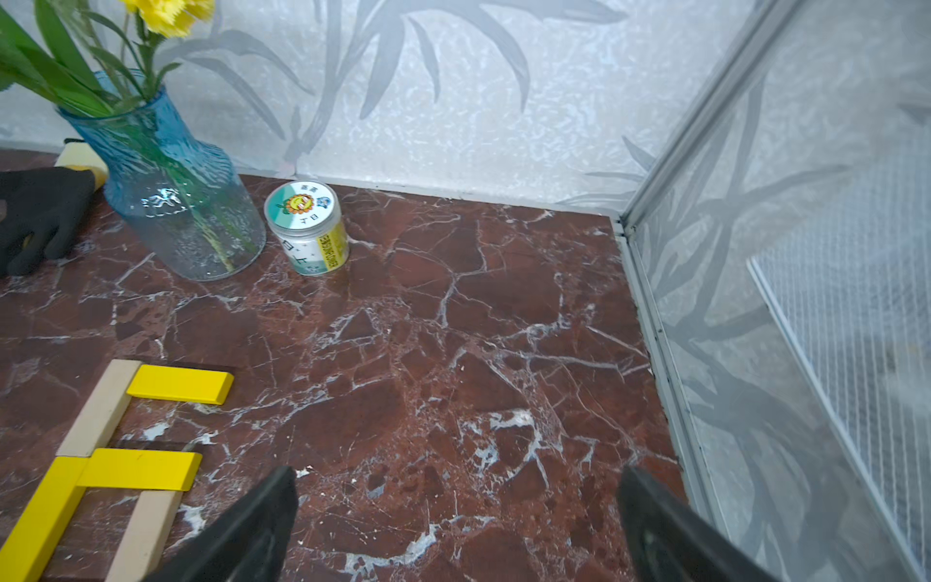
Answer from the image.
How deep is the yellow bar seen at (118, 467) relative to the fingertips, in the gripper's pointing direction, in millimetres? The yellow bar seen at (118, 467): 139 mm.
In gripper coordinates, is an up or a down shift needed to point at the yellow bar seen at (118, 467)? In the tool frame, the vertical direction toward the yellow bar seen at (118, 467) is down.
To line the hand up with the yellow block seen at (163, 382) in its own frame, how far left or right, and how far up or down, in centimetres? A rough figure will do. In the gripper's own frame, pointing the fingers straight at the yellow block seen at (163, 382) calls for a shift of 31 cm to the left and 15 cm down.
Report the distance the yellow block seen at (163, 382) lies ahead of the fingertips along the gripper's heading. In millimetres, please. Around 204 mm forward.
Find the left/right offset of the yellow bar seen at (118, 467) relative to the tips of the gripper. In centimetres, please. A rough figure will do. For the yellow bar seen at (118, 467): 32 cm to the left.
